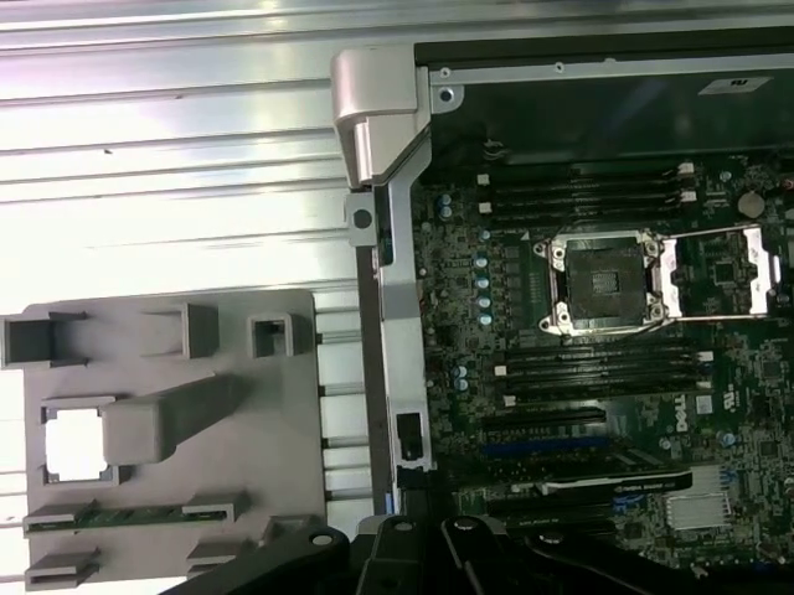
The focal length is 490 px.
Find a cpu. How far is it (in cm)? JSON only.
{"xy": [77, 443], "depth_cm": 34.6}
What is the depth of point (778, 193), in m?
0.366
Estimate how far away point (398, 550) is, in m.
0.103
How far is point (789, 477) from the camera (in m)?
0.360
